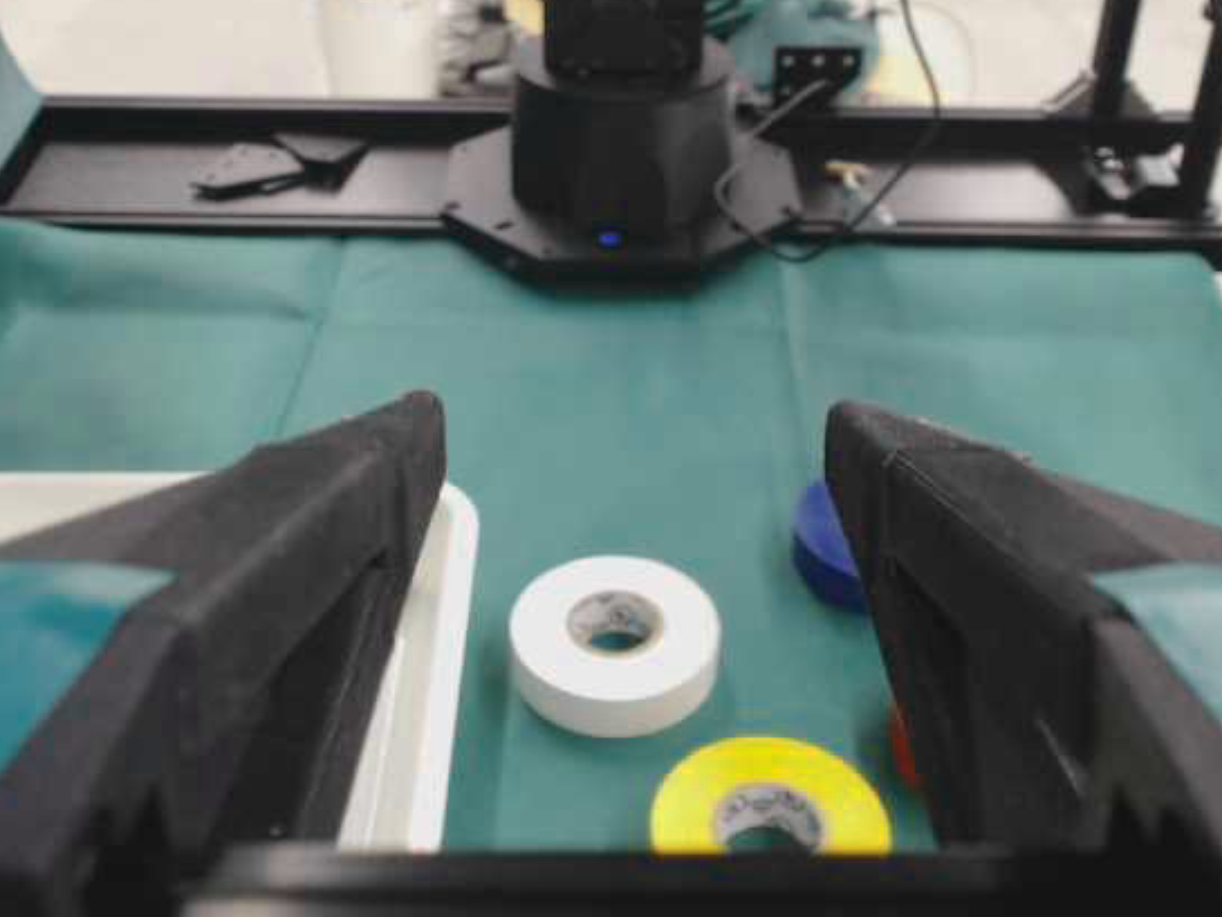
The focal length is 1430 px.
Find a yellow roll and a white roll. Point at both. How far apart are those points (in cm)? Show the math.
Yellow roll: at (741, 783), depth ≈ 46.4 cm
White roll: at (635, 687), depth ≈ 49.8 cm
Difference across the image ≈ 4.1 cm
Depth difference = 49.8 − 46.4 = 3.4 cm
Distance = √(difference across the image² + depth difference²) = √(4.1² + 3.4²) = 5.3 cm
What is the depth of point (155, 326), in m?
0.76
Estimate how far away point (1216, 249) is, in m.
0.83
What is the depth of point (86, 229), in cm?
85.5
